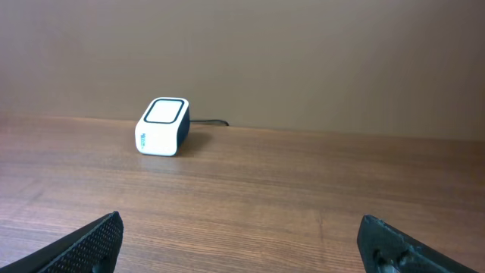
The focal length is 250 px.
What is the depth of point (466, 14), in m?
0.47
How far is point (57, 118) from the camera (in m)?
0.69
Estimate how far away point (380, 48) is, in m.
0.51
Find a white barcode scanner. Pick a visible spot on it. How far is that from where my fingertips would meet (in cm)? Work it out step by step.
Where the fingertips would meet: pixel (239, 226), depth ≈ 9.5 cm
White barcode scanner: pixel (164, 123), depth ≈ 49.2 cm
Ahead = object depth - fingertip depth = 49.2 - 9.5 = 39.7 cm
Right of the fingertips ≈ -15.2 cm
Down from the fingertips ≈ -5.8 cm
Distance = √(ahead² + right² + down²) = √(39.7² + (-15.2)² + (-5.8)²) = 42.9 cm
